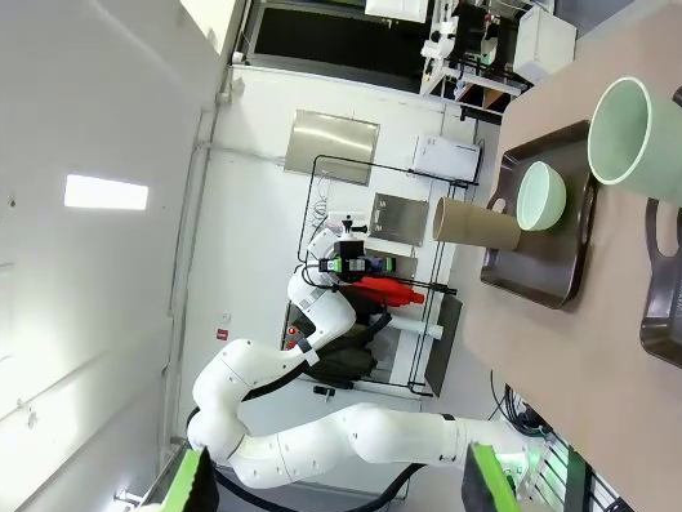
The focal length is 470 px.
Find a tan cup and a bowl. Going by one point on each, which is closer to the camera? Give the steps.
Tan cup: at (462, 222), depth ≈ 81.1 cm
Bowl: at (542, 194), depth ≈ 65.9 cm
Comparison: 65.9 < 81.1
Closer: bowl
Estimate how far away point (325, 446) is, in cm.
92.7
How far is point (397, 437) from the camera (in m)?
0.882
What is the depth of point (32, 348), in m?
1.988
